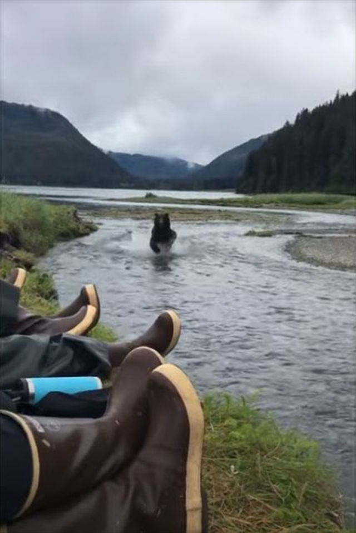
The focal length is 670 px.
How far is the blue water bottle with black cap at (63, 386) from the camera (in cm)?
267.3
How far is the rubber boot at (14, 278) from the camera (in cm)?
502.7
